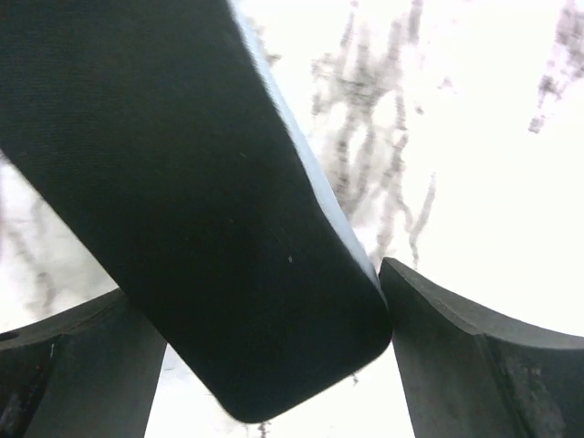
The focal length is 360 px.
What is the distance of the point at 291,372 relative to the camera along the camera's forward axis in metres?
0.12

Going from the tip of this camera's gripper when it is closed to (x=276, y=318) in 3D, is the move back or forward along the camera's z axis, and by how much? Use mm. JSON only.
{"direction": "back", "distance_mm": 39}

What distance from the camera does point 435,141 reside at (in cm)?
16.1

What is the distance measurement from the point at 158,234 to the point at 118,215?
1.1 cm

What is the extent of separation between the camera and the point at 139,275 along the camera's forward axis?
0.320ft

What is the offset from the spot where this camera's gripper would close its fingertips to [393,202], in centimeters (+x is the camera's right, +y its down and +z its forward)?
(5.2, -2.8, 1.7)

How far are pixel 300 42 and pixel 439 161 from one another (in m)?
0.08

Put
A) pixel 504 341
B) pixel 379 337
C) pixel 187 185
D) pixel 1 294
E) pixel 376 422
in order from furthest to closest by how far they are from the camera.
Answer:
1. pixel 376 422
2. pixel 1 294
3. pixel 379 337
4. pixel 187 185
5. pixel 504 341

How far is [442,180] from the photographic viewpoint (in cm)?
16.8

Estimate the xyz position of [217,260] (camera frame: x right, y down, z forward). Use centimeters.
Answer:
(-2.2, 1.1, 10.1)

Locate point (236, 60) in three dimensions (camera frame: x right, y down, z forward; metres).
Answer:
(-0.014, -0.039, 0.087)

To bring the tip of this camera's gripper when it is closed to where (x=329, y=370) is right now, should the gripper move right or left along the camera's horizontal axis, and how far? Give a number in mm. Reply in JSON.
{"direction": "right", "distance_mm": 18}

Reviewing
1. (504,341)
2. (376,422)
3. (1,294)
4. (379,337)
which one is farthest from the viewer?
(376,422)

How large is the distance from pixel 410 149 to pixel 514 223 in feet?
0.25

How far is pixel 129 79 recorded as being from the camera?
0.274 ft

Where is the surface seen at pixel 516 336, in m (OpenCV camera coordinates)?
(0.044, 0.023, 0.069)

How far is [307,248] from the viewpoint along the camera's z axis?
0.344 feet

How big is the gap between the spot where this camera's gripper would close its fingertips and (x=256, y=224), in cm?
5.3

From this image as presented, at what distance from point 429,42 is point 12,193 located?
17.2 cm

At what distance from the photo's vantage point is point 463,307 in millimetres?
91

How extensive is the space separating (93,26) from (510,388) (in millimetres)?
110

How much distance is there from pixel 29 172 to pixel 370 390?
0.633 feet

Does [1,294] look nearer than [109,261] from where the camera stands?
No

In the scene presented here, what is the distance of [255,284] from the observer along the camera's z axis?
0.10 m

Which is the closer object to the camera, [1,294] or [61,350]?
[61,350]

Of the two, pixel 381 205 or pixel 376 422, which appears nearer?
pixel 381 205

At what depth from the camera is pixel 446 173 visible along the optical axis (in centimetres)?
16.7
